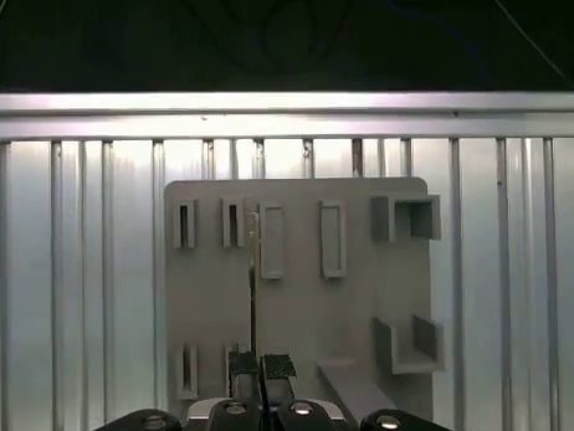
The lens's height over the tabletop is 15.4 inches.
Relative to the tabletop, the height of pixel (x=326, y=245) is 0.6 inches.
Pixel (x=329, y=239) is 0.6 inches above the tabletop.
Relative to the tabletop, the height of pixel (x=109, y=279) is 0.0 inches.
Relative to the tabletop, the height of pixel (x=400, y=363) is 1.5 inches.
